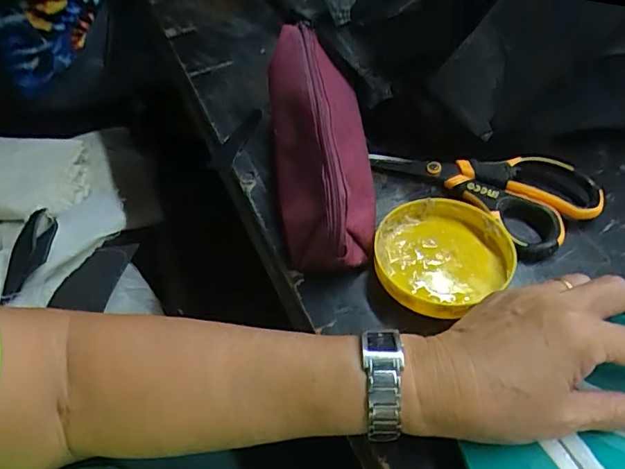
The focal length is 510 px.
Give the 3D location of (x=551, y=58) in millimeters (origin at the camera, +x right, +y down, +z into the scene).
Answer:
(162, -120, 345)

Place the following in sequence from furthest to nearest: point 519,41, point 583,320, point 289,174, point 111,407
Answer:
point 289,174, point 519,41, point 111,407, point 583,320

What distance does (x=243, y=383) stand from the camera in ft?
0.894

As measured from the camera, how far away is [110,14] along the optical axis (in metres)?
1.035

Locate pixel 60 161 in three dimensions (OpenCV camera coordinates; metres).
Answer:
(-0.380, -0.110, 0.762)

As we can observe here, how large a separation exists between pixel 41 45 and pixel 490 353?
835mm

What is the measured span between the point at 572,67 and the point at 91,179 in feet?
2.214

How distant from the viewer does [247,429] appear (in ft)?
0.892

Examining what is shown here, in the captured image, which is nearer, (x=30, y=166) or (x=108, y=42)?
(x=30, y=166)

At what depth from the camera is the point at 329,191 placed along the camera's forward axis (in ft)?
1.055

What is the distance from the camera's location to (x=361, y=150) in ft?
1.195

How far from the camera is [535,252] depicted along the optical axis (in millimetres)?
357

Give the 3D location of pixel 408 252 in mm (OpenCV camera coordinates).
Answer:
(69, 13, 364)

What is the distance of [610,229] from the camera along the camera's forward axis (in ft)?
1.214

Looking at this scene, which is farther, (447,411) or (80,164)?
(80,164)

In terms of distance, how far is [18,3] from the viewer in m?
0.796

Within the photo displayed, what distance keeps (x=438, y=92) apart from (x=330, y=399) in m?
0.234

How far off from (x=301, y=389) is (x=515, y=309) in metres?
0.121

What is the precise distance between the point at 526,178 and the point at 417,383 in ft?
0.681

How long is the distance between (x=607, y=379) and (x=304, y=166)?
0.232 metres

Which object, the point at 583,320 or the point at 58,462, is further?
the point at 58,462

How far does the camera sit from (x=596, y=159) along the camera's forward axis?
403 millimetres

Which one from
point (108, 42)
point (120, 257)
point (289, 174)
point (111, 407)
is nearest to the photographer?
point (111, 407)
